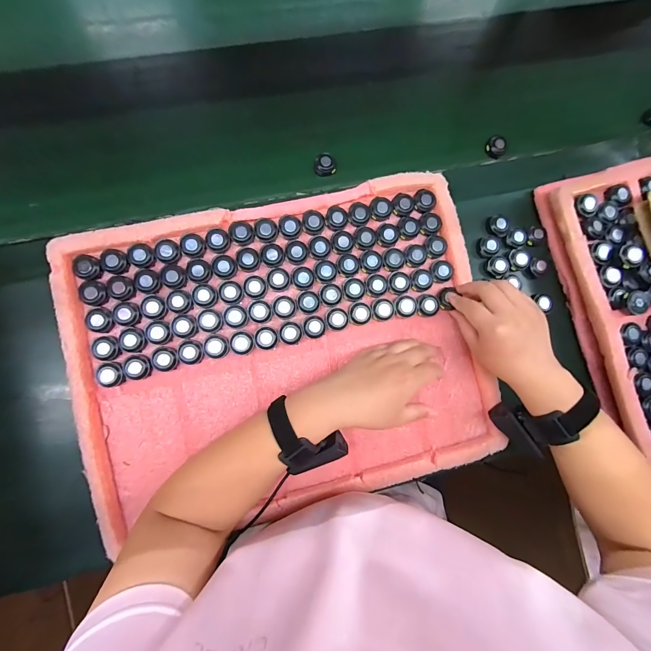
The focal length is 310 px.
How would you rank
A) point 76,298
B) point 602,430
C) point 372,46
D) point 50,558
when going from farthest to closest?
point 372,46 → point 50,558 → point 76,298 → point 602,430

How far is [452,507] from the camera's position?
583 millimetres

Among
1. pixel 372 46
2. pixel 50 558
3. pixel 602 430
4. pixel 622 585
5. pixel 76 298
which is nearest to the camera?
pixel 622 585

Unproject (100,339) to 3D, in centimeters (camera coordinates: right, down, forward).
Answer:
(-26.0, 1.6, 35.5)

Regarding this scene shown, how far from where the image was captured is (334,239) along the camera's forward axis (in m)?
0.40

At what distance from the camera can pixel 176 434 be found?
0.37 meters

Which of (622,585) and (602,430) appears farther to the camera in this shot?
(602,430)

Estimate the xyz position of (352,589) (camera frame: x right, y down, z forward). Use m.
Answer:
(0.021, 0.208, 0.242)

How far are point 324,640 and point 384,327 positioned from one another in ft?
0.98

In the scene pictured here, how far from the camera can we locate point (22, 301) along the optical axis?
1.282 ft

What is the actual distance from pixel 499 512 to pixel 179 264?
641 millimetres

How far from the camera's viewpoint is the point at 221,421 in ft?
1.23

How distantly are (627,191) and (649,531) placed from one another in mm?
398

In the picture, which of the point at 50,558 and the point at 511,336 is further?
the point at 50,558

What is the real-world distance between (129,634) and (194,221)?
375mm

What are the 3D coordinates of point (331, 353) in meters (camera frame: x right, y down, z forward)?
(0.008, 0.037, 0.394)

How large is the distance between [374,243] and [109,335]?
0.35 metres

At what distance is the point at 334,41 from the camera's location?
701 millimetres

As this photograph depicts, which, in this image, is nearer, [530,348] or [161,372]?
[530,348]

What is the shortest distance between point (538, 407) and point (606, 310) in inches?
7.10

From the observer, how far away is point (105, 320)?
1.174 ft

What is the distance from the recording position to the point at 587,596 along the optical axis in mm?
241

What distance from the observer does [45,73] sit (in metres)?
0.45
